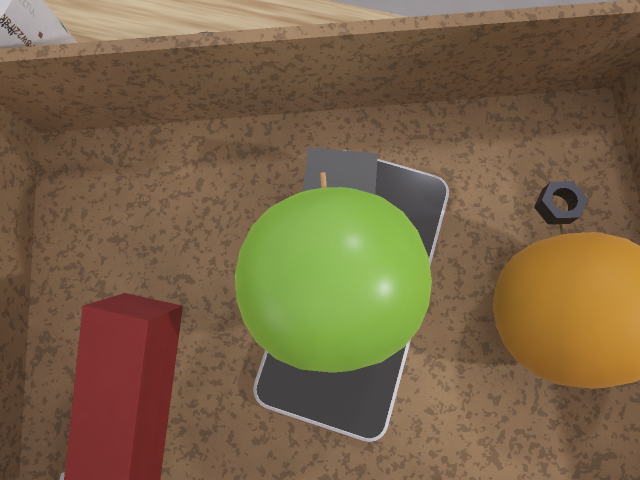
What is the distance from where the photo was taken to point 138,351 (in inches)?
7.42

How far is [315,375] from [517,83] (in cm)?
21.1

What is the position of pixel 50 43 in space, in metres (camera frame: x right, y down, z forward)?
(-0.153, -0.112, 0.261)

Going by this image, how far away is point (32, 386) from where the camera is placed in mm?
256

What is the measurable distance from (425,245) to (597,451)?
14.3 cm

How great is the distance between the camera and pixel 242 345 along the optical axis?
260 mm

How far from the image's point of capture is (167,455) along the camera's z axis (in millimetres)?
248

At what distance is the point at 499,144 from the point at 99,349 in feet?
0.815

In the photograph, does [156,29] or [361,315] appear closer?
[361,315]

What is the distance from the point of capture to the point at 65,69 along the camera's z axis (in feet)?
0.756

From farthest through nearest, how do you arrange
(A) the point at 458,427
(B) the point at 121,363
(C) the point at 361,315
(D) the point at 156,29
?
1. (D) the point at 156,29
2. (A) the point at 458,427
3. (B) the point at 121,363
4. (C) the point at 361,315

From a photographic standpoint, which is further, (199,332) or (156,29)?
(156,29)

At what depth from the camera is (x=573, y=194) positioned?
0.747 ft

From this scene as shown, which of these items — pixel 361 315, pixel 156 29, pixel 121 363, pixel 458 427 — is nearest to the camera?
pixel 361 315

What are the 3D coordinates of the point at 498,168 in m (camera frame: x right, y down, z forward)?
(0.110, -0.044, 0.283)

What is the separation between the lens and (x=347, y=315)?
16.1cm

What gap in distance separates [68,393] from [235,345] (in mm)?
95

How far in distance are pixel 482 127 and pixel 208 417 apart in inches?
9.35

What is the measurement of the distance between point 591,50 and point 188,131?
238 mm

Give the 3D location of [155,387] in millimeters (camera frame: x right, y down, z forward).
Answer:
(-73, 65, 203)

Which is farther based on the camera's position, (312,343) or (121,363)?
(121,363)

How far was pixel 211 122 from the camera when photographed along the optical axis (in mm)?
291

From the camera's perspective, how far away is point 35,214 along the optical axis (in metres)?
0.279
